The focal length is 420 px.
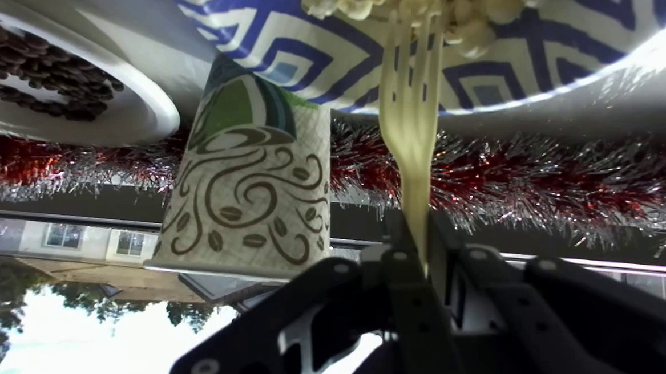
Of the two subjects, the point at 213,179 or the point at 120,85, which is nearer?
the point at 213,179

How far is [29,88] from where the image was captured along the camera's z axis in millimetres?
294

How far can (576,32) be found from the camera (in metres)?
0.138

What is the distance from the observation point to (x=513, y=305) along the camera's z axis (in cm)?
9.5

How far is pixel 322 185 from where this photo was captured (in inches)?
7.54

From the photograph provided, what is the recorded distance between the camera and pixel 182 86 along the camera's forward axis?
26.8 centimetres

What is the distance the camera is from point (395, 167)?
0.299m

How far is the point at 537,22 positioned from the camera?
14.8 cm

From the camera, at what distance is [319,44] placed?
0.171 meters

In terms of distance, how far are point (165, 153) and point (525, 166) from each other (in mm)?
261

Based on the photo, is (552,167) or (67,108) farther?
(67,108)

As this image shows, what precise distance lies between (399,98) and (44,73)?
21.8cm

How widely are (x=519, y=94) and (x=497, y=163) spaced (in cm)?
13.0

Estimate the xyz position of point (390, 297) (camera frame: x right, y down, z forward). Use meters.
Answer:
(0.014, 0.026, 0.099)

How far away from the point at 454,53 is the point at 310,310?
0.417 ft

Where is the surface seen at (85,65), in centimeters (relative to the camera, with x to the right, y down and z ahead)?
(-14.3, -7.0, 24.5)

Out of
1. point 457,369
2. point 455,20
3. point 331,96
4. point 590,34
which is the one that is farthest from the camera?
point 331,96

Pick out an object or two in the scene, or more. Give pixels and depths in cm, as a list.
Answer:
- slim pale-yellow fork (410, 131): 16.5 cm
